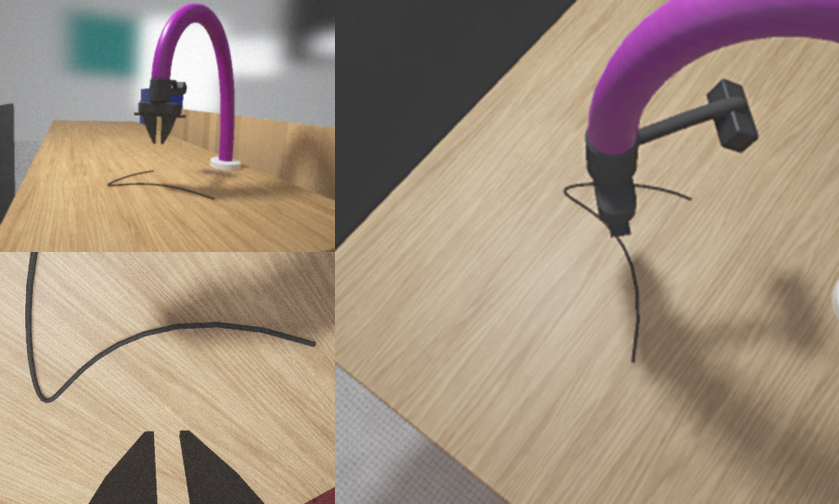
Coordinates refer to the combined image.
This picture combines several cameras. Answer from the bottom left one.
(1) Given 20 cm, is the point at column 168, row 391 nearer the camera than that? Answer in JSON.
Solution: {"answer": false}
(2) Now determine: the point at column 274, row 400 or the point at column 15, row 255, which is farther from the camera? Answer in JSON.
Solution: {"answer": "point at column 274, row 400"}
(3) depth from camera for the point at column 57, row 429
Give it in centimetres. Answer in JSON.
Solution: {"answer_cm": 26.2}
(4) Work out how far the point at column 293, row 485 is from the camera's viewpoint. Give it in centimetres. Answer in JSON.
Solution: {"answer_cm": 33.2}
(5) What's farther from the viewpoint: the point at column 262, row 346 or the point at column 67, row 456? Answer in JSON.
Solution: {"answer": "point at column 67, row 456"}
(6) Estimate how far the point at column 15, row 255 lies from the point at column 274, row 400 in the physical scene. Give it in centimetres. Answer in JSON.
Solution: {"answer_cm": 23.2}
